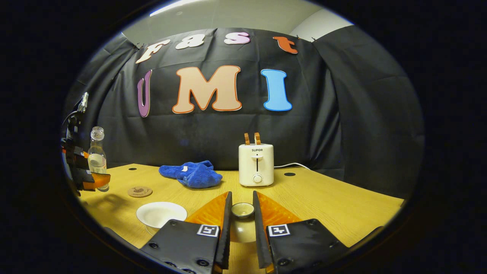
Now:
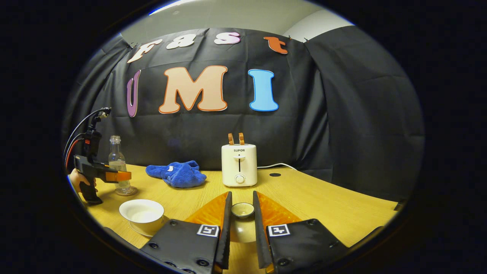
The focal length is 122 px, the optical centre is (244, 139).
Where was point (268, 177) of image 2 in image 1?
[283, 177]
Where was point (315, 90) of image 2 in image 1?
[327, 89]
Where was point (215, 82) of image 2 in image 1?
[228, 81]
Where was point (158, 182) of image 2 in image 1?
[172, 182]
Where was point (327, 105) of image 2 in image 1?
[338, 105]
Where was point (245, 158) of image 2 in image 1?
[263, 158]
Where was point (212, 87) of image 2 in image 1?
[226, 87]
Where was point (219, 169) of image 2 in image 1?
[235, 168]
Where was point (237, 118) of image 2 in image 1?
[251, 117]
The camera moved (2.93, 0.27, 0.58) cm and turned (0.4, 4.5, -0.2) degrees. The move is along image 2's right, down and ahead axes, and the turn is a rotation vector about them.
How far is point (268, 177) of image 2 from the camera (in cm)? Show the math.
In image 1: (283, 177)
Lens distortion: too large to triangulate
Depth by eye ≈ 53.8 cm
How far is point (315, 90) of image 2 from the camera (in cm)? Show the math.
In image 1: (327, 89)
Lens distortion: too large to triangulate
Depth by eye ≈ 61.3 cm
